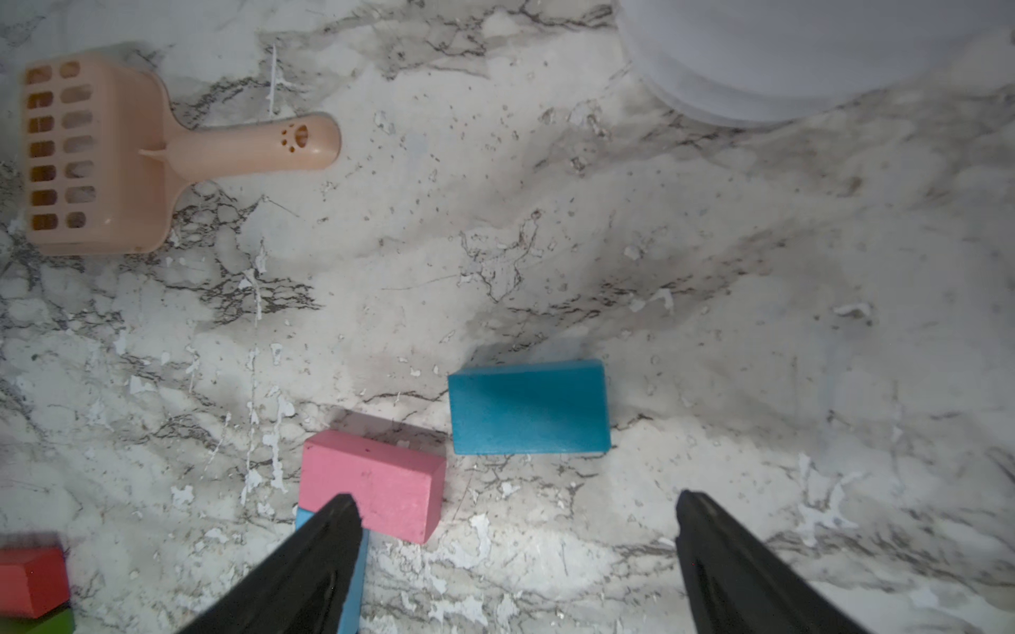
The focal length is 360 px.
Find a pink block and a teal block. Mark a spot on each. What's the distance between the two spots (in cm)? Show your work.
Pink block: at (372, 483), depth ~ 14.6 cm
Teal block: at (527, 407), depth ~ 13.2 cm
Offset in the image plane ~ 7.1 cm
Depth offset = 14.6 - 13.2 = 1.4 cm
Distance = sqrt(offset in the image plane**2 + depth offset**2) = sqrt(7.1**2 + 1.4**2) = 7.2 cm
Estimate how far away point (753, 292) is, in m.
0.128
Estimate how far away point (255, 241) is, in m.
0.171
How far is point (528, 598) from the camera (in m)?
0.149
